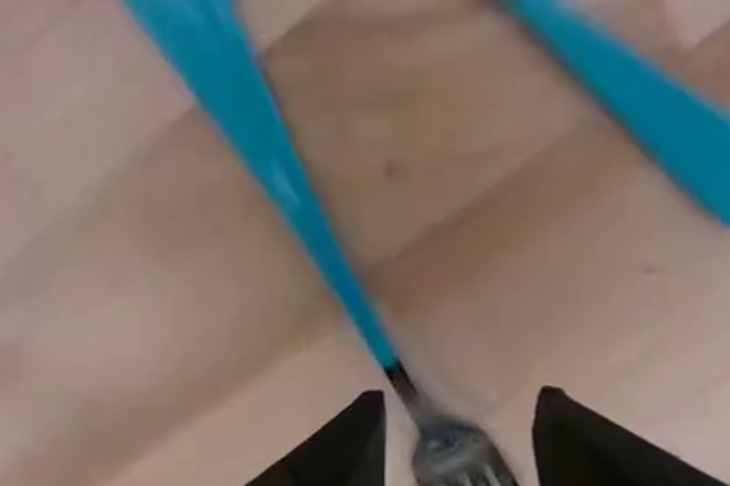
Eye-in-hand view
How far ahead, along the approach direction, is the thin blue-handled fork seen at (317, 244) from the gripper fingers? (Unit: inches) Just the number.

0.6

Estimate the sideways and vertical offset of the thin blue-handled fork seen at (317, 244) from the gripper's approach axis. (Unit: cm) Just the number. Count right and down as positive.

-3.0, -2.9

